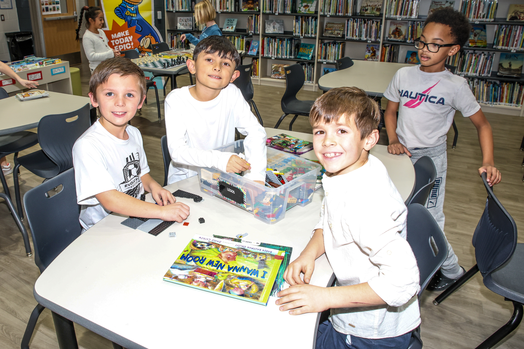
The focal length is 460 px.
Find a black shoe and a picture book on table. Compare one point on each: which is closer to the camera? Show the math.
Black shoe: pixel (441, 281), depth ≈ 195.4 cm
Picture book on table: pixel (227, 268), depth ≈ 122.6 cm
Compare the depths: 122.6 < 195.4
Closer to the camera: picture book on table
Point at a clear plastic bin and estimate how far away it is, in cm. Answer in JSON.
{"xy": [261, 193], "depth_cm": 141.1}
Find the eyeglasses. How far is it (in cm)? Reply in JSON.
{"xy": [429, 45], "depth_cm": 184.4}
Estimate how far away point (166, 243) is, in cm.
132.5
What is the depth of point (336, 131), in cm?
117.0
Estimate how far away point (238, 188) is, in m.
1.45
